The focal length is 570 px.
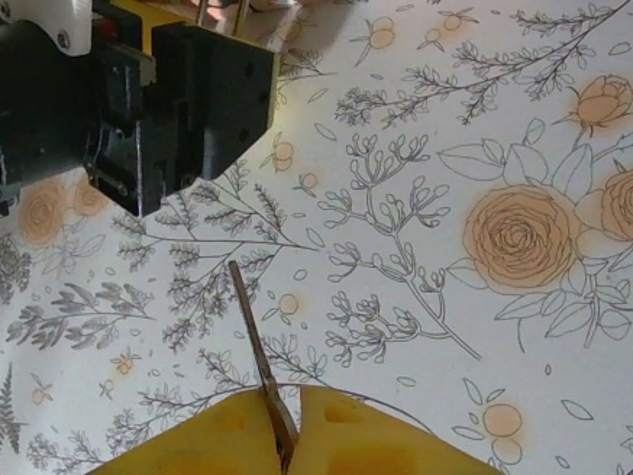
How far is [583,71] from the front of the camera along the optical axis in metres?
0.212

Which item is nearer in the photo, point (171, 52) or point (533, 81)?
point (171, 52)

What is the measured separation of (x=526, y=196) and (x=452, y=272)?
0.039m

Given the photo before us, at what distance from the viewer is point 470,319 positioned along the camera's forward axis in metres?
0.216

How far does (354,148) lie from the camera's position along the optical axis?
246 millimetres

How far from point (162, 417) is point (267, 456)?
0.701 ft

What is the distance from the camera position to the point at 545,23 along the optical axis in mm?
220

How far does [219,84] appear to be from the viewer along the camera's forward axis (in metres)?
0.206

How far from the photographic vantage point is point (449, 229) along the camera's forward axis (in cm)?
22.4

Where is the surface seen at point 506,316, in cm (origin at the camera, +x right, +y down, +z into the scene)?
(6.8, 2.8, 21.1)

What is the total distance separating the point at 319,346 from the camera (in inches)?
9.40

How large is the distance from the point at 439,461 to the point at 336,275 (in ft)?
0.556

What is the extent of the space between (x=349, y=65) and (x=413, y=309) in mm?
111

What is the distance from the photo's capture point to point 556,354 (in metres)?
0.202

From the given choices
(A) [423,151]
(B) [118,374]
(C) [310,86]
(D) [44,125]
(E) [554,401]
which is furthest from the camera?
(B) [118,374]

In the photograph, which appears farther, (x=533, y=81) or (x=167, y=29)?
(x=533, y=81)

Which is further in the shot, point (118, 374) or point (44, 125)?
point (118, 374)

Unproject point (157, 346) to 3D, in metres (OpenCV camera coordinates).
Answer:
(-0.078, 0.053, 0.273)

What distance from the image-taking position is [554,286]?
0.675ft

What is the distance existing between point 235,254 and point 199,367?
55 mm

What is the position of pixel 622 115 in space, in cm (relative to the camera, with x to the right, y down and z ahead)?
(10.8, -4.3, 20.4)

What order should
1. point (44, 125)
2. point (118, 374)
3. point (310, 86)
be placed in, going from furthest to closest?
point (118, 374), point (310, 86), point (44, 125)

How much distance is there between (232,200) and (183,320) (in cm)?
6.2
